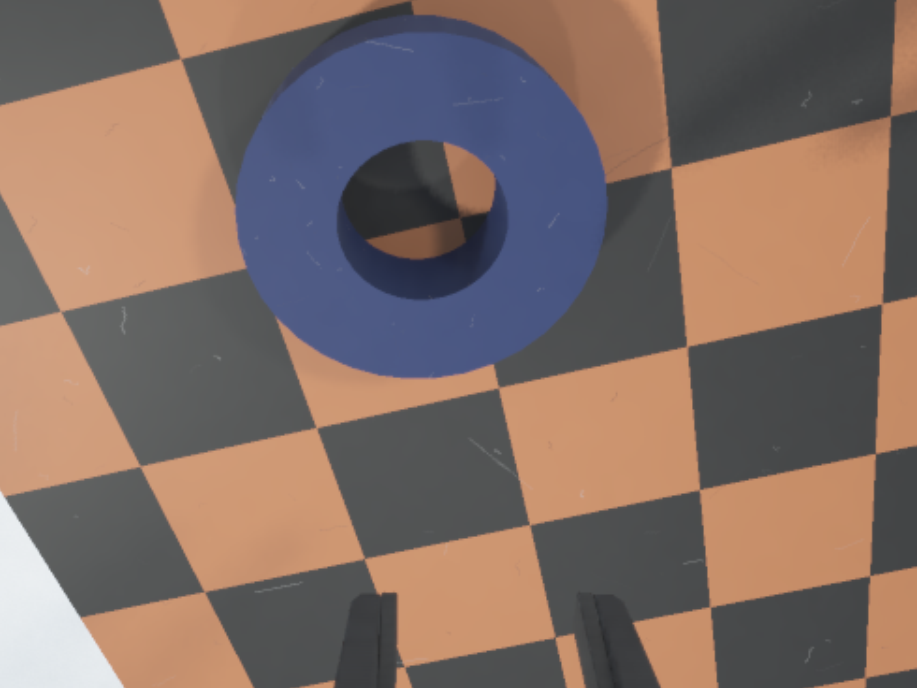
Going 4.7 cm along the direction the fingers point: short of the roll of tape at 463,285 still?
A. Yes
B. No
Answer: A
Quick one: fingertip distance to the spot at 873,262?
A. 12.4 cm
B. 31.8 cm
C. 19.9 cm
Answer: A
Is the gripper's aim off the roll of tape by no more than 0.9 cm?
A. No
B. Yes
Answer: A
